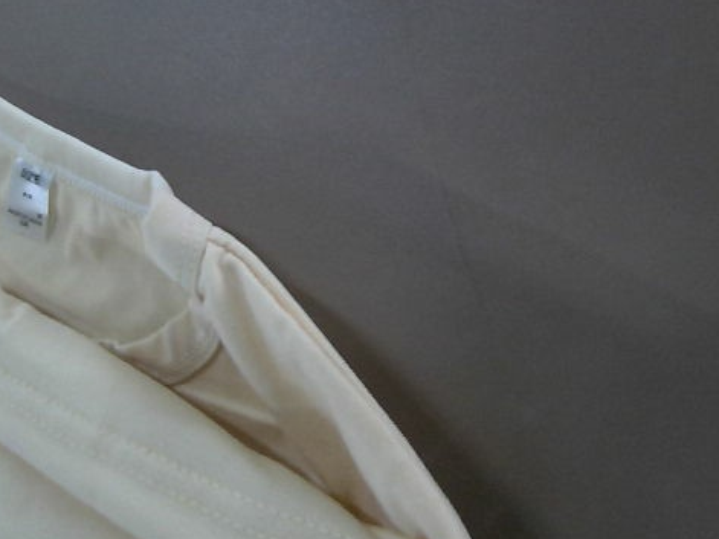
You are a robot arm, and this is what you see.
From the camera, the spot at pixel (98, 261) is more distant than the spot at pixel (510, 405) by 4.4 cm.
The spot at pixel (254, 324) lies at roughly 22.1 cm from the camera.
The depth of the spot at pixel (408, 370) is 22.0 cm.
The depth of the spot at pixel (78, 245) exceeds that of the spot at pixel (289, 321) by 4.6 cm.
Judging by eye, the spot at pixel (525, 0) is 21.3 cm from the camera.
Between the spot at pixel (408, 370) and the spot at pixel (510, 405), the distance is 3.3 cm.
distance from the spot at pixel (254, 324) to the spot at pixel (525, 0) is roughly 13.1 cm
